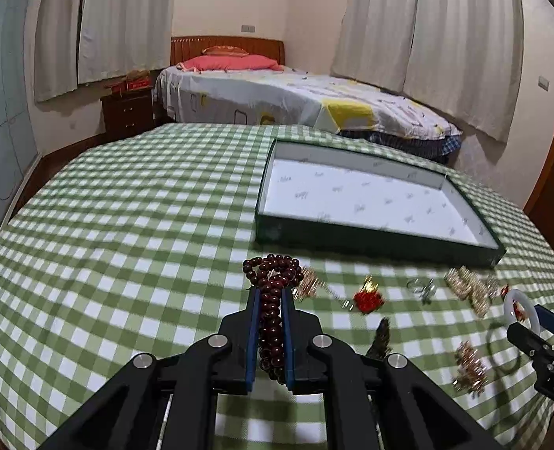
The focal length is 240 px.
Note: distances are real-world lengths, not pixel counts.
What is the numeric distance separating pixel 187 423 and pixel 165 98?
213.3cm

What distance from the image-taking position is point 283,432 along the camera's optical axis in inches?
4.02

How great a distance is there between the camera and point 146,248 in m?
0.205

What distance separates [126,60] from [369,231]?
2392mm

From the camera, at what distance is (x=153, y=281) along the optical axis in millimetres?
178

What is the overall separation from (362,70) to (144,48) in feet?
6.313

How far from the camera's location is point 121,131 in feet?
5.314

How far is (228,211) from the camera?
0.263m

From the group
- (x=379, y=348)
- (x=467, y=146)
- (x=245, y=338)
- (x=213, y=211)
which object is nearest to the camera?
(x=245, y=338)

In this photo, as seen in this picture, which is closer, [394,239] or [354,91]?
[394,239]

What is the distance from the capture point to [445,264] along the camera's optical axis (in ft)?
0.743

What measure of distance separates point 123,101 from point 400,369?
85.53 inches

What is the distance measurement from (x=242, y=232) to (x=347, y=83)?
1696 millimetres

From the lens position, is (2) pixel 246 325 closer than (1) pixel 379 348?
Yes

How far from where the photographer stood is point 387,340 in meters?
0.150

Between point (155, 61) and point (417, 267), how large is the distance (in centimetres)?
242.6

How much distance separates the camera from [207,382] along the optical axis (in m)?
0.054

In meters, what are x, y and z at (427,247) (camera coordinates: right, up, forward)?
(0.154, -0.021, 0.212)

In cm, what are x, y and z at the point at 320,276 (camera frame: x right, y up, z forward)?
(3.8, -4.4, 20.2)

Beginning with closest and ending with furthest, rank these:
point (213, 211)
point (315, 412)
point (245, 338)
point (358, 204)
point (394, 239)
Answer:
point (245, 338) < point (315, 412) < point (394, 239) < point (213, 211) < point (358, 204)

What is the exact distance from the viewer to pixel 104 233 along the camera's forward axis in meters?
0.213

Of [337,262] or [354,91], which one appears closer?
[337,262]

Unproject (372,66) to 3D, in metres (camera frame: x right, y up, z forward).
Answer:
(0.785, 1.307, 1.562)
